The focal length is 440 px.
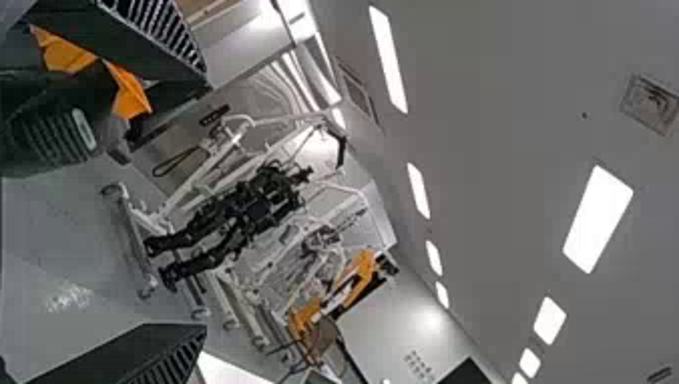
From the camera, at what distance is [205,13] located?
3697 mm

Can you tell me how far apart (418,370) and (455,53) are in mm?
6783

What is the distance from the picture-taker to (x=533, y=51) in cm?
256.6

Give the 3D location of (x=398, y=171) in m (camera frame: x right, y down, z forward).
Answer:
(0.889, -0.296, 6.469)

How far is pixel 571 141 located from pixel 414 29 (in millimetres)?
1690

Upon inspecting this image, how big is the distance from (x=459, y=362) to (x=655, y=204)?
6.766 meters

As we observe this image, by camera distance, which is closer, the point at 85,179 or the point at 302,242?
the point at 85,179

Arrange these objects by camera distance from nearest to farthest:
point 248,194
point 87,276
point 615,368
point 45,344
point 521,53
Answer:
point 45,344, point 87,276, point 521,53, point 248,194, point 615,368

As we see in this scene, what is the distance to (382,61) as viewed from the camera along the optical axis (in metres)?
4.638

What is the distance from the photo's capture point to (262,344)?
4316 millimetres

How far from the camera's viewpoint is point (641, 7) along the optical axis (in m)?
1.808

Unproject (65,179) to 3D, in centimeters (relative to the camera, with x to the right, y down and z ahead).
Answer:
(-181.3, -7.8, 299.4)

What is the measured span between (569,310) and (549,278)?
0.396 meters

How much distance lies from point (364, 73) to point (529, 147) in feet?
8.848

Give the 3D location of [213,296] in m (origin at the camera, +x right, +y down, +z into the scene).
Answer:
(-1.131, 0.950, 4.010)

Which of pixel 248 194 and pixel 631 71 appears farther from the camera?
pixel 248 194

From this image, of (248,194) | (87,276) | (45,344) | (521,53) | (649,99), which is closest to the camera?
(45,344)

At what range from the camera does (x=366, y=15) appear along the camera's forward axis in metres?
4.394

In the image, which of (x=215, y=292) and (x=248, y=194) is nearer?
(x=248, y=194)

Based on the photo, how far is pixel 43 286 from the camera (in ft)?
6.734

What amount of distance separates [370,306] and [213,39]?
5.869 m

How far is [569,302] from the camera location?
13.298 ft

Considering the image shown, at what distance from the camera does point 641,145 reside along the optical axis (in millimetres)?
2231
